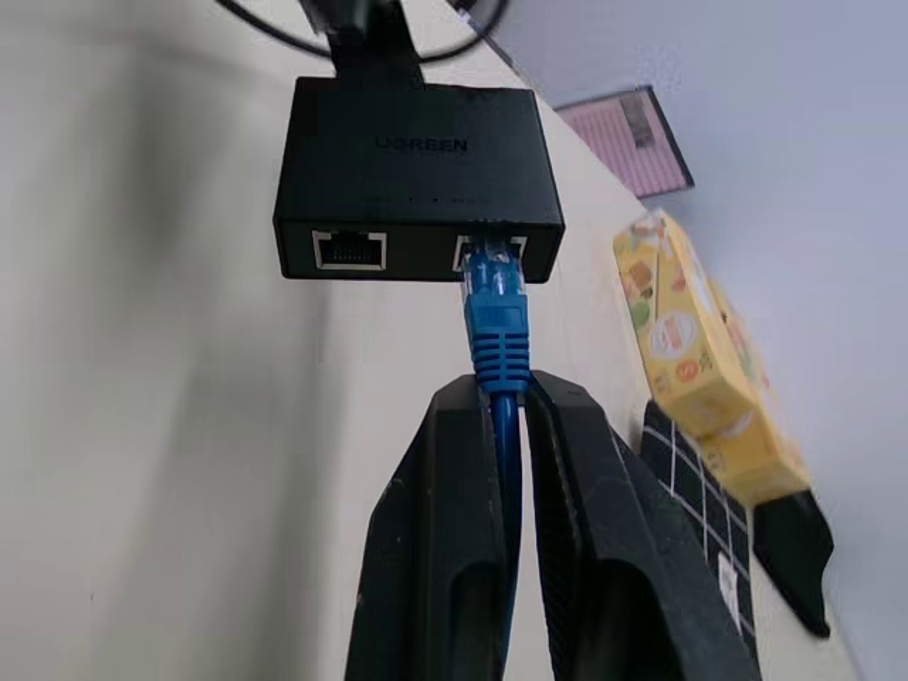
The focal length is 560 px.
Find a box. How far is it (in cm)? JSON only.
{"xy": [698, 382], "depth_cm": 42.7}
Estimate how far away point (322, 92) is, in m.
0.138
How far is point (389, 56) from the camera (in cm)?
17.7
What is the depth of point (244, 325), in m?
0.201
